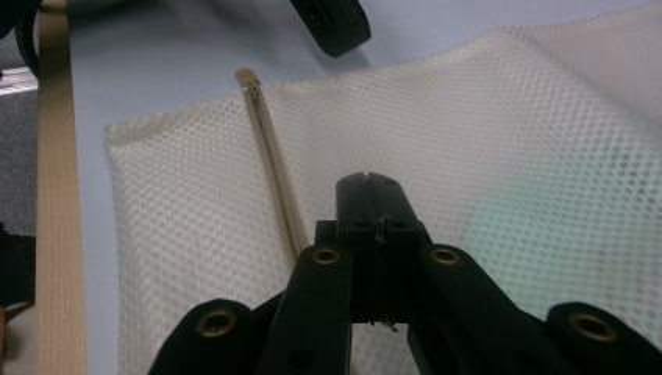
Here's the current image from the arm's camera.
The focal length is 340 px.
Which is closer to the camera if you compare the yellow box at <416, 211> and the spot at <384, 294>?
can't see any yellow box

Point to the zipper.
<274, 178>

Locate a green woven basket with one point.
not in view

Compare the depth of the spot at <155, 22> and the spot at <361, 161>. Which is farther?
the spot at <155, 22>

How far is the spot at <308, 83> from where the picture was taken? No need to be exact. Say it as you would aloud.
nineteen centimetres

